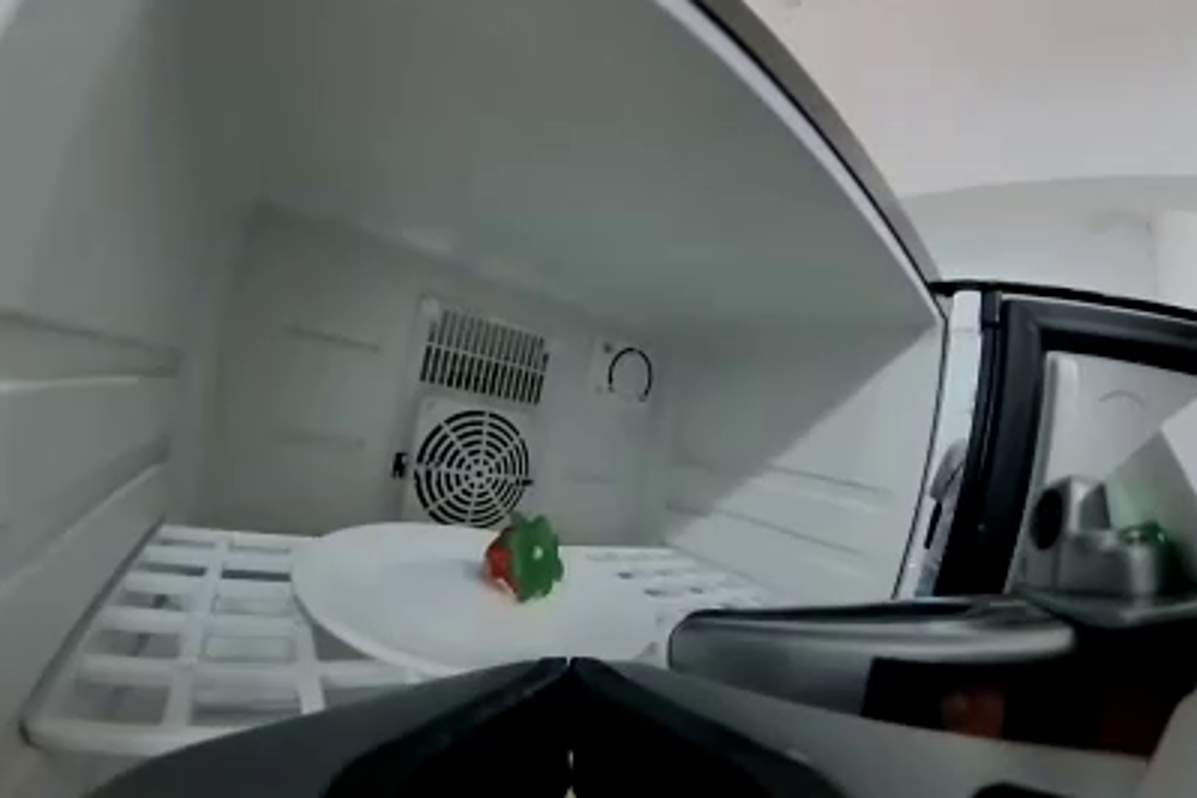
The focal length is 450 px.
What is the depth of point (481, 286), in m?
0.282
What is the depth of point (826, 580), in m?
0.260
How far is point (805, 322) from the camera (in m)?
0.271
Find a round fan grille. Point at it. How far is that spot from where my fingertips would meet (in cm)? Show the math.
Where the fingertips would meet: at (600, 654), depth ~ 11.0 cm
Round fan grille: at (472, 457), depth ~ 28.4 cm
Forward = object depth - fingertip depth = 28.4 - 11.0 = 17.4 cm
Right of the fingertips ~ -6.9 cm
Down from the fingertips ~ -4.6 cm
Total distance = sqrt(forward**2 + right**2 + down**2) = sqrt(17.4**2 + (-6.9)**2 + (-4.6)**2) = 19.3 cm
